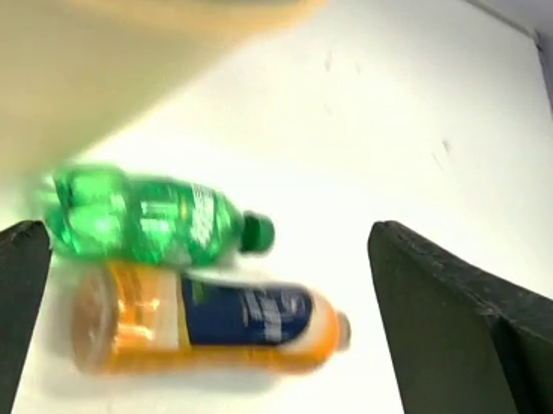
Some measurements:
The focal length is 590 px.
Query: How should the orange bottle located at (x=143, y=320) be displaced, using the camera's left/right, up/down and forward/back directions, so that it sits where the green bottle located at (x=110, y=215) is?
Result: 0.9 inches to the left, 2.2 inches up, 1.0 inches forward
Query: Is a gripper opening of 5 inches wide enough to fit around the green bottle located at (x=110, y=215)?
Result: yes
